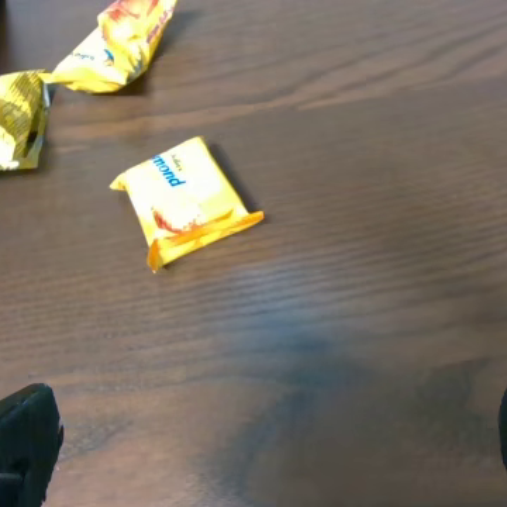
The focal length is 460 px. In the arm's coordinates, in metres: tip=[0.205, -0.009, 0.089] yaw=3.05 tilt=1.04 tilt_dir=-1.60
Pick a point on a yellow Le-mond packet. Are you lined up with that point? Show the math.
Yellow Le-mond packet: at (186, 203)
Spot straight below the gripper: (298, 488)
Offset right in the picture ≈ -0.052 m
Offset up in the picture ≈ 0.125 m
Picture right, in the arm's axes = (cos(yaw), sin(yaw)) = (cos(3.05), sin(3.05)) = (-0.996, 0.091)
Picture up, in the arm's axes = (-sin(yaw), cos(yaw)) = (-0.091, -0.996)
Move = offset right × picture right + offset up × picture up = -0.052 × (-0.996, 0.091) + 0.125 × (-0.091, -0.996) = (0.040, -0.129) m
Target = tip + move = (0.205, -0.009) + (0.040, -0.129) = (0.245, -0.138) m
Length of the move = √(0.040² + (-0.129)²) = 0.135 m
Lined up (within 0.02 m)? 0.135 ≥ 0.02, so no
